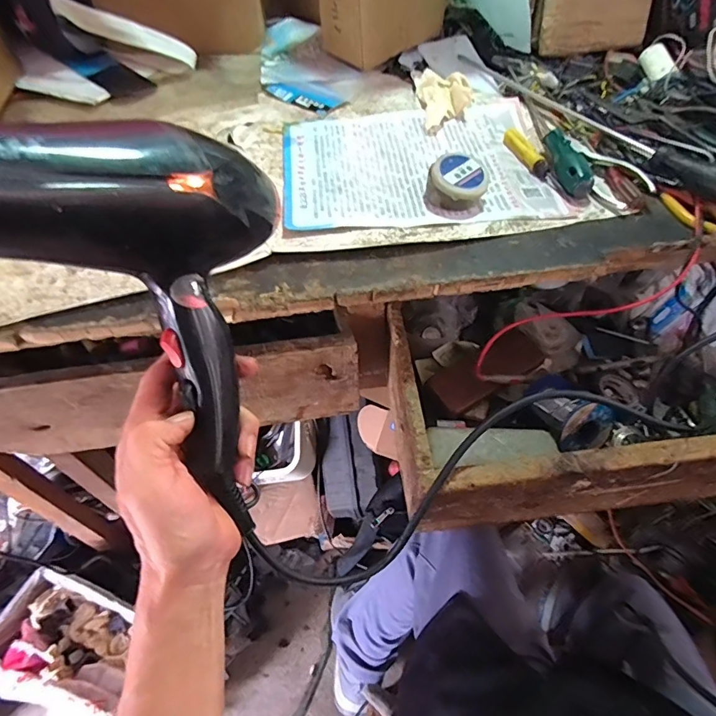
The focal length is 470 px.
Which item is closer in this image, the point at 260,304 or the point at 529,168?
the point at 260,304

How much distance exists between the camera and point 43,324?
382 mm

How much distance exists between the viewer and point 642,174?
0.467 m

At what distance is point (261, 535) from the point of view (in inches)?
35.62

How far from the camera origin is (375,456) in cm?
84.0

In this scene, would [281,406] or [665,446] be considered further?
[281,406]

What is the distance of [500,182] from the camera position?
1.578ft

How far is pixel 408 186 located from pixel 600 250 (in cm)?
19.5

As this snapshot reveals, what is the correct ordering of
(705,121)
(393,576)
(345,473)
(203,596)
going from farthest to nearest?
(345,473) → (393,576) → (705,121) → (203,596)

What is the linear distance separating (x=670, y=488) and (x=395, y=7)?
0.621m

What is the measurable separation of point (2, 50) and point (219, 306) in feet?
1.601

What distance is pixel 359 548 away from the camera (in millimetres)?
774

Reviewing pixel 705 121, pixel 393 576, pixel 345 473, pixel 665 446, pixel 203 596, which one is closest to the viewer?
pixel 203 596

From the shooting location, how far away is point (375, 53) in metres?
0.591

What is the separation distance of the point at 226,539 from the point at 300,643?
0.803 meters

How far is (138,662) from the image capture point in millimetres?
261

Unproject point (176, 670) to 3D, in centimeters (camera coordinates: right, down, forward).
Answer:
(-10.4, 17.8, 26.6)

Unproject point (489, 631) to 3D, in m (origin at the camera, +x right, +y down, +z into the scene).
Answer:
(0.142, 0.295, 0.502)

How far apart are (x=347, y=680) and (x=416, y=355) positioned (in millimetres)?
646

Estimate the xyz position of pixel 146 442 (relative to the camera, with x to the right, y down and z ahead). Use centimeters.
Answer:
(-11.8, 4.7, 26.0)

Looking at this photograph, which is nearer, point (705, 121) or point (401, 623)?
point (705, 121)

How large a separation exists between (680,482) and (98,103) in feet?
2.461

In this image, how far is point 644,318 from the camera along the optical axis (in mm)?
585
